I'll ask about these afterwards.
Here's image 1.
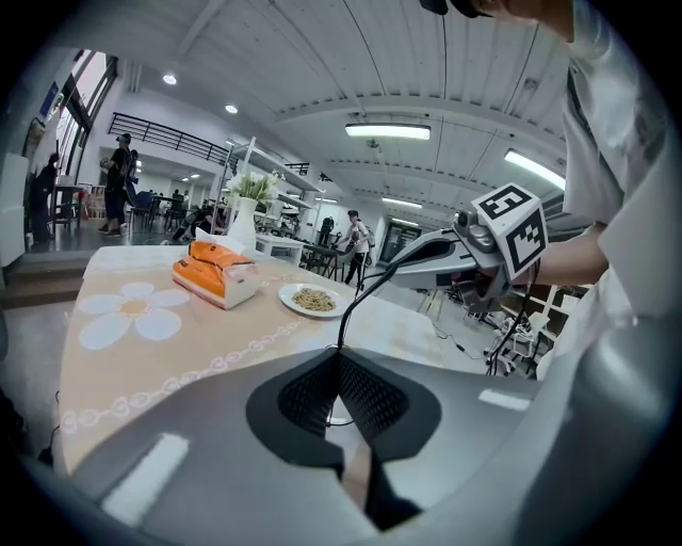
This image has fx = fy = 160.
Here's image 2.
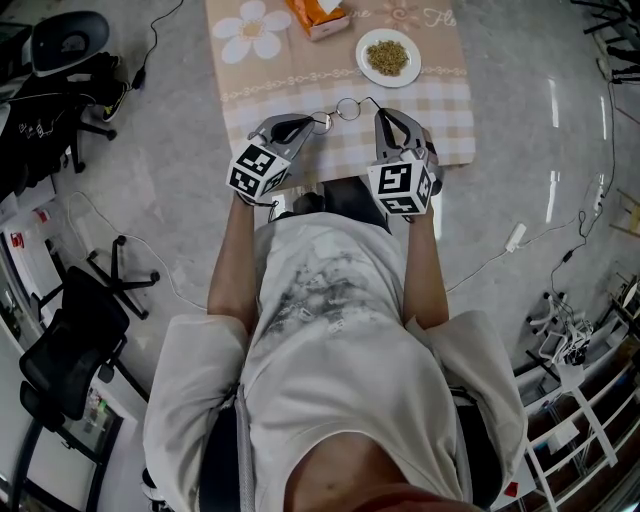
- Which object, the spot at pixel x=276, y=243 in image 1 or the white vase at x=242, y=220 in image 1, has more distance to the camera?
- The spot at pixel x=276, y=243 in image 1, it's more distant.
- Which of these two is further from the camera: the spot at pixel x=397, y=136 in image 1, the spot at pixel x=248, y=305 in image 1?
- The farther one is the spot at pixel x=397, y=136 in image 1.
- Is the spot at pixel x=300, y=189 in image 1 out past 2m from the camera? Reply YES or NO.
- YES.
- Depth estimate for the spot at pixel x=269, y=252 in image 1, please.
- Looks like 1.60m.
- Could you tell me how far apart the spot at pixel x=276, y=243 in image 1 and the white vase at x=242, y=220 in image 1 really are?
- Around 1.21m, point to point.
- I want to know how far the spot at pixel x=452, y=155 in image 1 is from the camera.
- It's 2.08m away.
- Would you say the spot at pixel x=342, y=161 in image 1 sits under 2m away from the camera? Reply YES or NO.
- NO.
